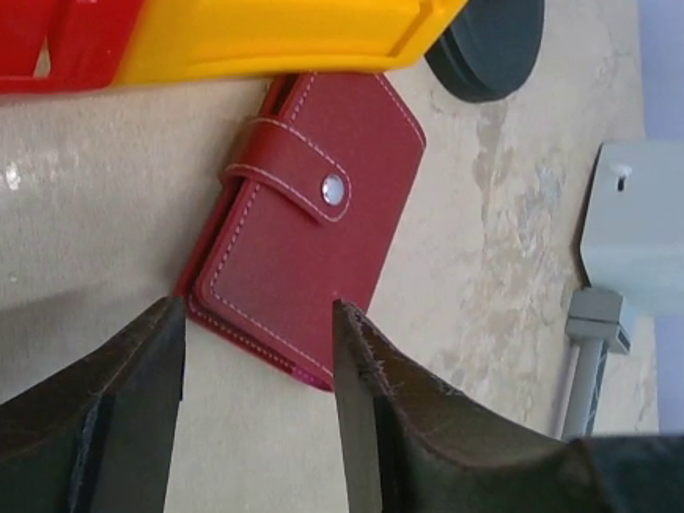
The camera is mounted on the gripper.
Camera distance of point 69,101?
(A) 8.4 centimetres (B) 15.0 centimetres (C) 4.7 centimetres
B
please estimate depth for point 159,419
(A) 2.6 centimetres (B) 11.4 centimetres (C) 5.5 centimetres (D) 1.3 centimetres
B
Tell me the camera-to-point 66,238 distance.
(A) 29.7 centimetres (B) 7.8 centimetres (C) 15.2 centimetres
C
